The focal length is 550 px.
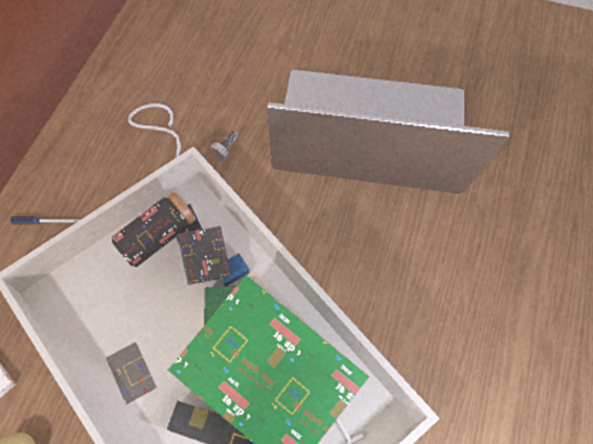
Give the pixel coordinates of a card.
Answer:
(130, 372)

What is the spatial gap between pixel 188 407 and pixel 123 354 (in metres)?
0.152

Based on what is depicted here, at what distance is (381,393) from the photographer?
872 millimetres

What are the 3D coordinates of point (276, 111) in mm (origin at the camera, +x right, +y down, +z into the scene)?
(-31, -170, 849)

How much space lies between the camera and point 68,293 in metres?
0.926

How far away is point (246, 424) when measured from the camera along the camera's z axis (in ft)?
2.309

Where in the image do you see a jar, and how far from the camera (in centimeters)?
[153, 229], 87.0 centimeters

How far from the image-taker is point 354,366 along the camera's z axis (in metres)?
0.728

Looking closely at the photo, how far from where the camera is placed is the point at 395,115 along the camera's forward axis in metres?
1.110

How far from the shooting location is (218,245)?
90.5cm

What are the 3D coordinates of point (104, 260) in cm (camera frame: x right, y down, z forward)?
(-34.2, 6.9, 95.6)

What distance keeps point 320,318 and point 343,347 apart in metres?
0.059

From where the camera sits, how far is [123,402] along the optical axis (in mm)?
848

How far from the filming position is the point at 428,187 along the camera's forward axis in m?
1.036

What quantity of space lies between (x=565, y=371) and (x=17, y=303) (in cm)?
87.8

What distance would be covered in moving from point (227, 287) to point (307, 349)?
231mm

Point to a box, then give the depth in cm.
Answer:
(204,255), 89.4 cm
